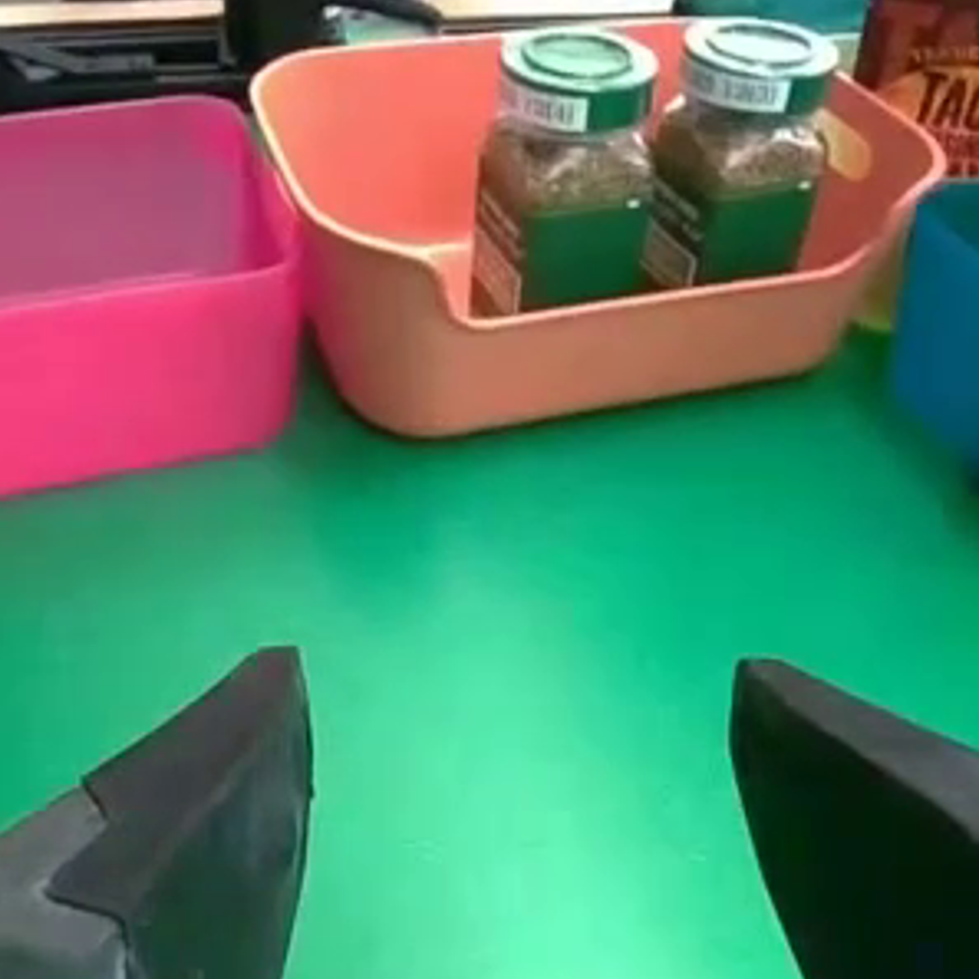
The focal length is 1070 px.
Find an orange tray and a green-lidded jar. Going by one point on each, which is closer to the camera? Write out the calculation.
Orange tray: pixel (374, 113), depth ~ 39.0 cm
Green-lidded jar: pixel (565, 156), depth ~ 29.9 cm
Depths: 29.9 < 39.0
Closer to the camera: green-lidded jar
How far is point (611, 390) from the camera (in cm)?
34.4
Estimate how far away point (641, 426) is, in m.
0.356
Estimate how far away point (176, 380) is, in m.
0.309
